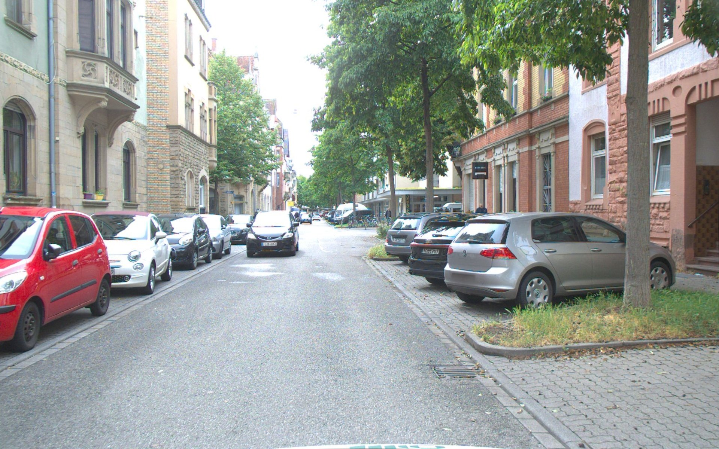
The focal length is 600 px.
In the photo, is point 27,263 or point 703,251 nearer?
point 27,263

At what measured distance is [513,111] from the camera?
82.6 feet

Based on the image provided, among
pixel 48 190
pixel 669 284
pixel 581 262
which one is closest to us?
pixel 581 262

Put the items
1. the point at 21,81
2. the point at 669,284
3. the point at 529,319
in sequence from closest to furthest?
the point at 529,319
the point at 669,284
the point at 21,81

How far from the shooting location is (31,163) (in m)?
14.2

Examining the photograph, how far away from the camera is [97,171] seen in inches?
720

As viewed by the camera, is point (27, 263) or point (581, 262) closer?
point (27, 263)

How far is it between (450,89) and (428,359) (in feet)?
60.1

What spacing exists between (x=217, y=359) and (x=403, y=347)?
214cm

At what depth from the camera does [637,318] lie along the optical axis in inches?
284

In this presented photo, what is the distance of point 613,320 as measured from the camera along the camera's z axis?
23.7ft

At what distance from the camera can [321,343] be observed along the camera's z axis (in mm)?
7274

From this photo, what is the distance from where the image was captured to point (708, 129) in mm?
13655

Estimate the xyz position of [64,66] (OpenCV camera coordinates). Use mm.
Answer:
(-7605, -3730, 15267)

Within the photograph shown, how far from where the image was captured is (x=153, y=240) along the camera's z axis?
12.0 metres

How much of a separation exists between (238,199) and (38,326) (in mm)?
53969

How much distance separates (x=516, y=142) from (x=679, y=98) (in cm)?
1125

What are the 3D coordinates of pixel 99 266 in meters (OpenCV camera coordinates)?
(-3.86, 0.63, 8.77)

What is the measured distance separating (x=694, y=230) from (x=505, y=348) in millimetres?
9122

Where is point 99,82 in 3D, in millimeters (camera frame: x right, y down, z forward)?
(-7050, -3504, 16035)

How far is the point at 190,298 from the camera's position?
11.0m

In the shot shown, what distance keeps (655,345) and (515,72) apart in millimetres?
7035

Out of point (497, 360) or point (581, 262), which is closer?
point (497, 360)
